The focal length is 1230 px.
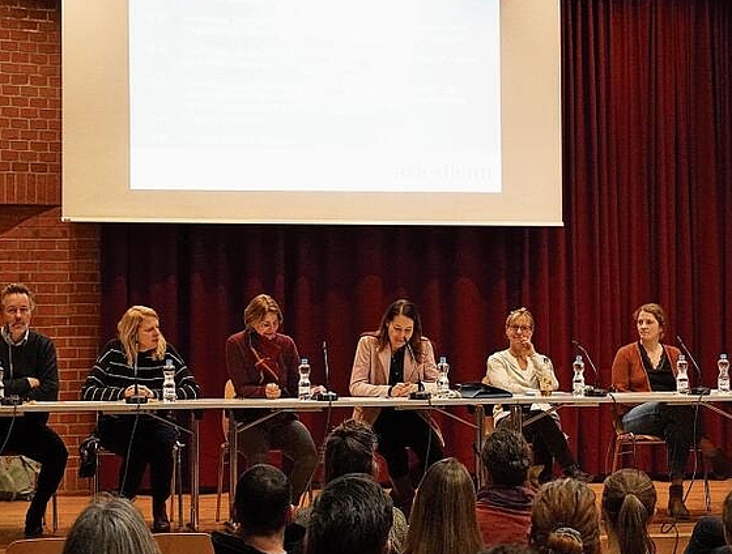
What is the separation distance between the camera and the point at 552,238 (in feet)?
25.9

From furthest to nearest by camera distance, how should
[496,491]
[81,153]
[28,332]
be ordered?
[81,153], [28,332], [496,491]

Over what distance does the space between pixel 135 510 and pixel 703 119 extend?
653 centimetres

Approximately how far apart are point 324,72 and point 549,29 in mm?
1441

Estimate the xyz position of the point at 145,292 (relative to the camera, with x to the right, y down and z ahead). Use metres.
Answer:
(-1.31, 0.09, 7.37)

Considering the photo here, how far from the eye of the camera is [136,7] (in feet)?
22.9

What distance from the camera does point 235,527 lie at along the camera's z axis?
5.46 m

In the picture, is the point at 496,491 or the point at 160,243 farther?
the point at 160,243

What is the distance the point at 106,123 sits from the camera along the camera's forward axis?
694 centimetres

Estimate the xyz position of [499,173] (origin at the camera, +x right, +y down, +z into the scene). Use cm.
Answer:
(81, -63, 747)

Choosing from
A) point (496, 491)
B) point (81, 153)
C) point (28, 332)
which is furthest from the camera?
point (81, 153)

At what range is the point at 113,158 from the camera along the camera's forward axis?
22.8ft

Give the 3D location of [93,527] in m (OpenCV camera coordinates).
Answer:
(-0.49, 0.45, 2.22)

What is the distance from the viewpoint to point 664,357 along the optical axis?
647cm

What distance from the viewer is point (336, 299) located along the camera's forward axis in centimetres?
763

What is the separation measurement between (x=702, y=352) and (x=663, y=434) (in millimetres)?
1930

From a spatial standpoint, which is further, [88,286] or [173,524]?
[88,286]

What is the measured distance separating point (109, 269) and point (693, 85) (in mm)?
3974

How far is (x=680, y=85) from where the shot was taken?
26.6 feet

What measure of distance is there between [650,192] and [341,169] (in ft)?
7.13

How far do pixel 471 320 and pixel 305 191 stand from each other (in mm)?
1404

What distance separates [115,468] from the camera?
730cm

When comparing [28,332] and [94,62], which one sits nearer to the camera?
[28,332]
